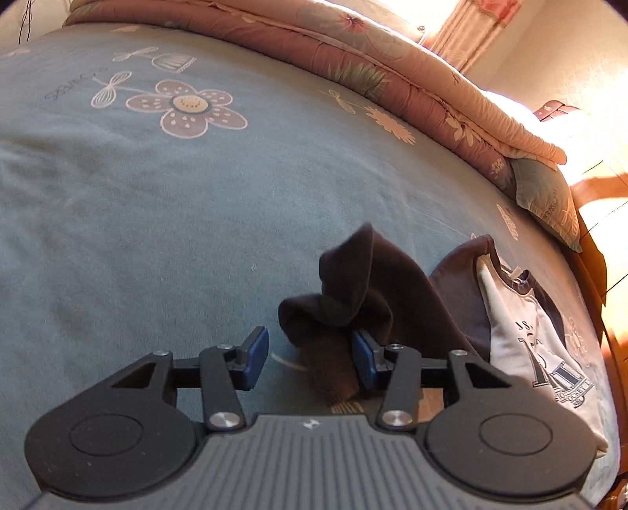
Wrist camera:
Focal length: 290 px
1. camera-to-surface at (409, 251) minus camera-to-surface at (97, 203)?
It's 0.135 m deeper.
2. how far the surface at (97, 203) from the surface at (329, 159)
approx 0.275 m
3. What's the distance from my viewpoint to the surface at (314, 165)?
Approximately 0.333 m.
